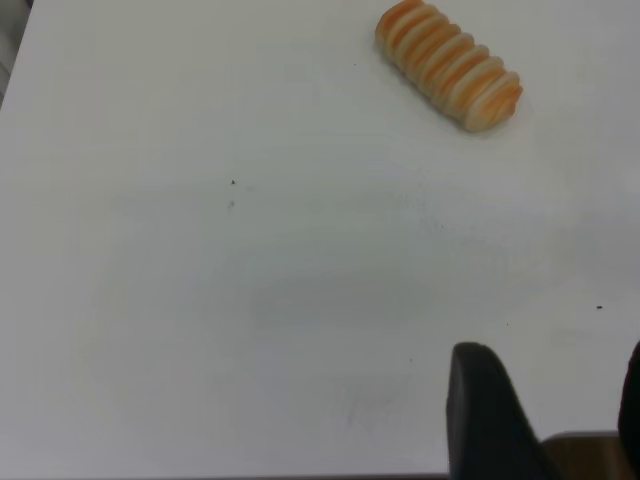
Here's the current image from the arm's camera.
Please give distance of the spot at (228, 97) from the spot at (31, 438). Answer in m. 0.312m
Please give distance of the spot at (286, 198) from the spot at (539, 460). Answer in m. 0.419m
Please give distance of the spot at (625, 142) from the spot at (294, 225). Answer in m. 0.285m
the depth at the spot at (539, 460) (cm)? 8.7cm
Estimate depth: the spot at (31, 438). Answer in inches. 16.3in
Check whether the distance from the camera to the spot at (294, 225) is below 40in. yes
